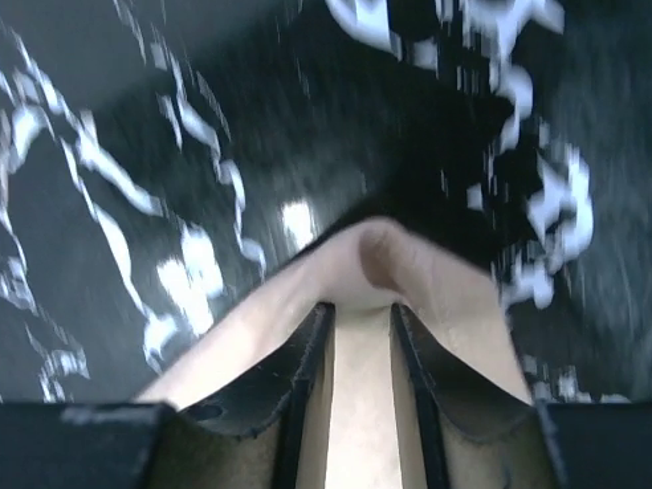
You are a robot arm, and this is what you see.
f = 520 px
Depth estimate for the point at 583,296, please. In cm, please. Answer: 13.9 centimetres
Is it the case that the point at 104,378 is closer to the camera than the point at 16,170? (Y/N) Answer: N
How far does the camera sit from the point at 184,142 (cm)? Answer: 15.0 centimetres
